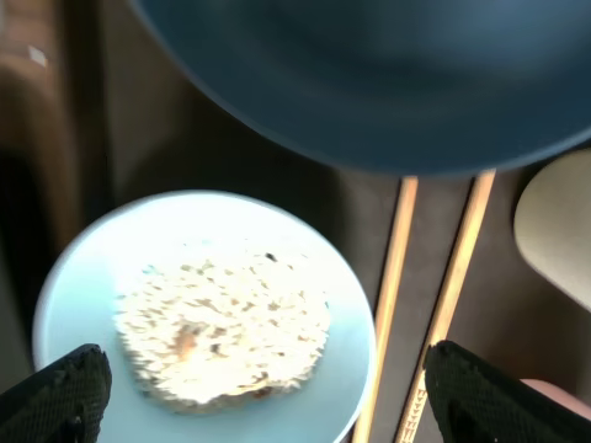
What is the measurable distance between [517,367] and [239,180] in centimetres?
16.4

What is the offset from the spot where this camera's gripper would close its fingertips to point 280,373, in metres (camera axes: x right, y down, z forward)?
(0.001, 0.037, 0.091)

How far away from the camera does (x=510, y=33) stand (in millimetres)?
159

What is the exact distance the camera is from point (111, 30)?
15.6 centimetres

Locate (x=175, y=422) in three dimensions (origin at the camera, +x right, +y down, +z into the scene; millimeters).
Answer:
(-54, 91, 175)

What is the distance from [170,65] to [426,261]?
5.59 inches

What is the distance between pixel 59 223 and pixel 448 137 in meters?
0.162

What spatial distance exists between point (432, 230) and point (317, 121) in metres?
0.084

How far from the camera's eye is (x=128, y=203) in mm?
172

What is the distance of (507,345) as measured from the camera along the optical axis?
0.662ft

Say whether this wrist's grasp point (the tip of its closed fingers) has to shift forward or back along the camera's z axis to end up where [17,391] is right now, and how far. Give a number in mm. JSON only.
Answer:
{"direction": "back", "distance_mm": 29}

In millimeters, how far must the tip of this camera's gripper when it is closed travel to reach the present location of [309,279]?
85

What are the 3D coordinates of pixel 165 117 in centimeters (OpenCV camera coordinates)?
(-5.5, -4.4, 16.5)

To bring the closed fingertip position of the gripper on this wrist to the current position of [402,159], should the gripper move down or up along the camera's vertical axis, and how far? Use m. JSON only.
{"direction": "up", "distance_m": 0.053}

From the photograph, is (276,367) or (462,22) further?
(276,367)

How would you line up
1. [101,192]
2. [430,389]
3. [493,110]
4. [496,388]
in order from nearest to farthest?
[496,388] < [430,389] < [493,110] < [101,192]

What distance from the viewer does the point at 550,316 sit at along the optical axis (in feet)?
0.659

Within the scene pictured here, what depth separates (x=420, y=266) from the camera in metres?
0.190

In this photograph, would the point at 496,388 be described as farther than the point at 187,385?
No

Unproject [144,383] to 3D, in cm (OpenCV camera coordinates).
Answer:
(-6.9, 7.4, 17.6)

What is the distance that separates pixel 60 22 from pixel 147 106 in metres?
0.047

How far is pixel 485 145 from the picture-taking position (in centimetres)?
13.0

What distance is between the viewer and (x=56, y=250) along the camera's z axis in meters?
0.172

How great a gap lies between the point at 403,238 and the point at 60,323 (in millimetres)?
148

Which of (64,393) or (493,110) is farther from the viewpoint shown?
(493,110)

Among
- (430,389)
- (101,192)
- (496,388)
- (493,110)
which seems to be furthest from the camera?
(101,192)

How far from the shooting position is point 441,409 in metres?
0.091
